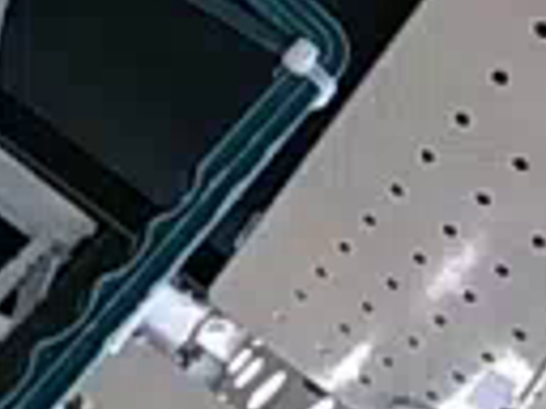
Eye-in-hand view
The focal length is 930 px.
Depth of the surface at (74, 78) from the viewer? About 514 mm.
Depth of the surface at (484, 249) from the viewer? About 396 mm.
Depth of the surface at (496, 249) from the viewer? About 392 mm.
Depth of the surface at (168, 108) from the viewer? About 486 mm.
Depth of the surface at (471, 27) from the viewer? About 321 mm.
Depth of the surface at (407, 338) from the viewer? About 472 mm.
